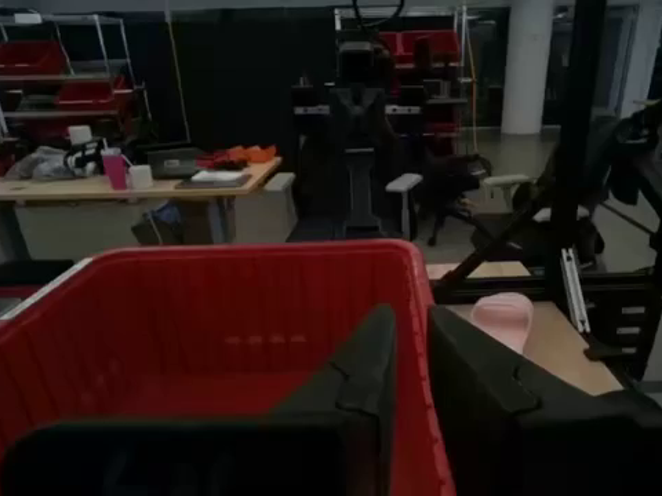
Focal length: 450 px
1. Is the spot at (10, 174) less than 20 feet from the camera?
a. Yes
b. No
a
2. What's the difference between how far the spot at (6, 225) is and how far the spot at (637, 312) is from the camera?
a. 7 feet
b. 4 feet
a
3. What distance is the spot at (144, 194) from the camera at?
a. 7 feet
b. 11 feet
a
